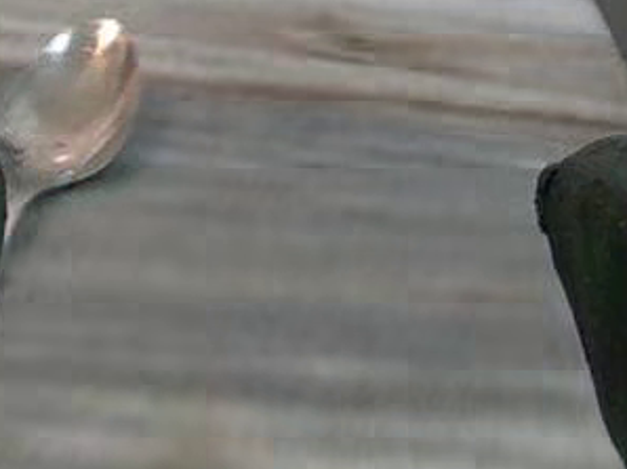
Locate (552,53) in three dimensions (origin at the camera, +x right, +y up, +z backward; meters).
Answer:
(0.097, 0.075, -0.356)

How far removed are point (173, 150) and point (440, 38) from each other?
0.483 ft

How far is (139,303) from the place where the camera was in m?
0.200

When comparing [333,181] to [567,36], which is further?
[567,36]

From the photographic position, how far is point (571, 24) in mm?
384

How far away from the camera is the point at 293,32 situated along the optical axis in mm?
337

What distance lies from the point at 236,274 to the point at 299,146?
0.066 meters

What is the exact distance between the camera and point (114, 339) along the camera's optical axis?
0.190m

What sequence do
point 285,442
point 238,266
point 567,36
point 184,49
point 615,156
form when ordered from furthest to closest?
1. point 567,36
2. point 184,49
3. point 238,266
4. point 285,442
5. point 615,156

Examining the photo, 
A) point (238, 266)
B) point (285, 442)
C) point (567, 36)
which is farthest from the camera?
point (567, 36)

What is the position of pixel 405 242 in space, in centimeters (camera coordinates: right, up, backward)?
(2.4, -0.2, -23.5)

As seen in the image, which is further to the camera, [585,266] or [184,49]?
[184,49]

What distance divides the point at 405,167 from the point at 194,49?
9.7 centimetres

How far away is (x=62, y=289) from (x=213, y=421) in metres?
0.051

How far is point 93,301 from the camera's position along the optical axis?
7.79 inches

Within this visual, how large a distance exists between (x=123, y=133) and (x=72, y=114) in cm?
1.8

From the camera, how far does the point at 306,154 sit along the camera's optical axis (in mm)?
263

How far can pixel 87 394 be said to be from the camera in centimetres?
17.7

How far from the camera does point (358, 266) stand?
0.737ft

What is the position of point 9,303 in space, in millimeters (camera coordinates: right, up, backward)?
(-70, -16, -193)

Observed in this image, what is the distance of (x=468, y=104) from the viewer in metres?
0.307

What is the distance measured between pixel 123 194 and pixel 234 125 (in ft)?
0.174

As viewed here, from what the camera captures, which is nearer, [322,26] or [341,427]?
[341,427]
